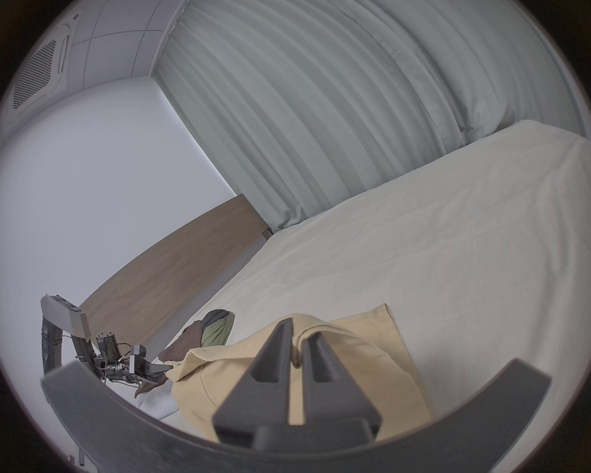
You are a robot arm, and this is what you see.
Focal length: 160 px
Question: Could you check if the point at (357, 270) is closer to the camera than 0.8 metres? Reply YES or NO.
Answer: YES

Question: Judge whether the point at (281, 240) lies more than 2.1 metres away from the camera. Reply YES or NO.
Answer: NO

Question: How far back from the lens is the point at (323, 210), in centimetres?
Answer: 113.2 centimetres

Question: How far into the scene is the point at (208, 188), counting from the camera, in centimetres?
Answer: 122.4 centimetres

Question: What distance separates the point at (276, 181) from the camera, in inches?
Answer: 45.6 inches

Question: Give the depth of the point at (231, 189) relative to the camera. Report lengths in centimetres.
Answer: 136.2 centimetres

